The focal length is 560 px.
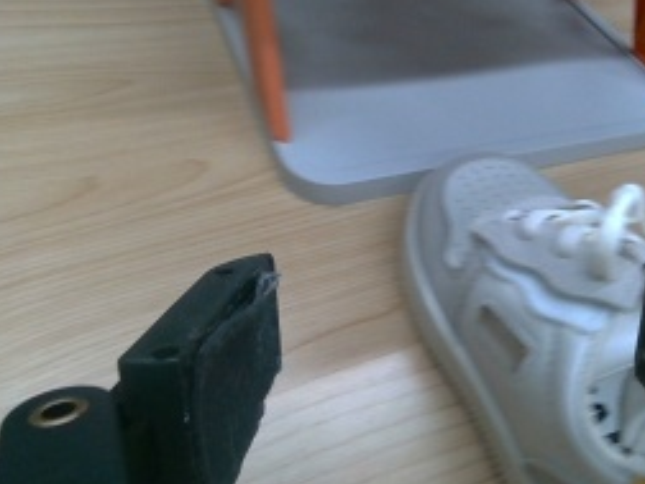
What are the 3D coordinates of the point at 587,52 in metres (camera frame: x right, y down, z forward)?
(0.162, -0.117, 0.324)

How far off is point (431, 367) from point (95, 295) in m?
0.119

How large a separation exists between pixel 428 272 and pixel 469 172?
0.043 meters

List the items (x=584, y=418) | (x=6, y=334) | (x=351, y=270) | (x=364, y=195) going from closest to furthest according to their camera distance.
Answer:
(x=584, y=418), (x=6, y=334), (x=351, y=270), (x=364, y=195)

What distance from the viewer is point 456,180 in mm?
202

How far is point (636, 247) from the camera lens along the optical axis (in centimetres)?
14.2

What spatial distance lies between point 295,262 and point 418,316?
0.175 ft

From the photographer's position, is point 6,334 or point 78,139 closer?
point 6,334

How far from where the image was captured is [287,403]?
0.183 m

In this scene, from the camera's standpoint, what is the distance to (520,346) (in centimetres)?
14.7

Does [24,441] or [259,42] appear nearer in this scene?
[24,441]

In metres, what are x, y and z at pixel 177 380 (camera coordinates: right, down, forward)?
(-0.016, 0.016, 0.067)

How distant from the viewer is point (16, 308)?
0.652ft

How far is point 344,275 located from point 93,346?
0.089 metres

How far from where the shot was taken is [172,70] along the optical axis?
288mm

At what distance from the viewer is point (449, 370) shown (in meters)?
0.184

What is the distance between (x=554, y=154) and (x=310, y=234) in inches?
5.21

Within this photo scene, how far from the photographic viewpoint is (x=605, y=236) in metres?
0.141

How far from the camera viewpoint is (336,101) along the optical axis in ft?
0.893

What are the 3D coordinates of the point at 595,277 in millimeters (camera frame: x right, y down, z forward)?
(74, 10, 141)

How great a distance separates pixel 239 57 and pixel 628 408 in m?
0.238

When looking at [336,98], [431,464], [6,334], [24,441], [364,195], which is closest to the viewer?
[24,441]

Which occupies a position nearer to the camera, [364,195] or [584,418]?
[584,418]
